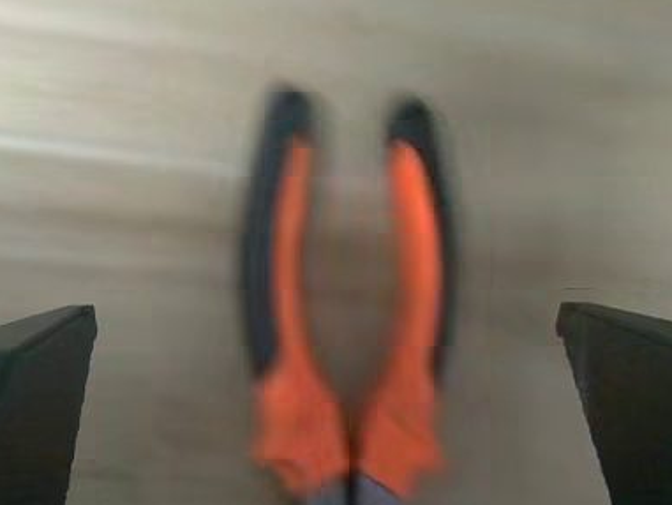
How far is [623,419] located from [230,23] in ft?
0.482

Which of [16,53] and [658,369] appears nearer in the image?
[658,369]

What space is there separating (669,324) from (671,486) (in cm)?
2.1

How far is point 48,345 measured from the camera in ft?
0.260

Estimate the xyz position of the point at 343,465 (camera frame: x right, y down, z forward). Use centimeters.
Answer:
(0.1, 4.6, 15.3)

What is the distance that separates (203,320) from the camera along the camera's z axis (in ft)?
0.539

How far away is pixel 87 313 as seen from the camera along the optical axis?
0.093m

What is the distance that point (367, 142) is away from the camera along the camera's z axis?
0.190m

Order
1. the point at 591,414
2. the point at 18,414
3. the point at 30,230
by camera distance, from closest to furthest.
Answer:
1. the point at 18,414
2. the point at 591,414
3. the point at 30,230

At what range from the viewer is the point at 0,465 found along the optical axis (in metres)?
0.065

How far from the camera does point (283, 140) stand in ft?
0.579

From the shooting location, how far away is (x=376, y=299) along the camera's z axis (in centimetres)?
17.5

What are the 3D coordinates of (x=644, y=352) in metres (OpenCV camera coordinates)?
(0.036, 0.012, 0.087)

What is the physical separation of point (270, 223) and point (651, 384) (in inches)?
3.93

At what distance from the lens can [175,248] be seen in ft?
0.551

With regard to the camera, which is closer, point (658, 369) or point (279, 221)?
point (658, 369)

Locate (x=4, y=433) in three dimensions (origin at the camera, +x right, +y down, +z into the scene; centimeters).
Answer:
(-3.3, 1.8, 6.6)

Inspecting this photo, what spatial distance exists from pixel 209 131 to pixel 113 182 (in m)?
0.028

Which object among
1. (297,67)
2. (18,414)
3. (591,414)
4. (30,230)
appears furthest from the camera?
(297,67)

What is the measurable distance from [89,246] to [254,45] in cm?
7.3

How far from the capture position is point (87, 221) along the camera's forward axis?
0.540 ft

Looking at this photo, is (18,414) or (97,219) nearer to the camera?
(18,414)
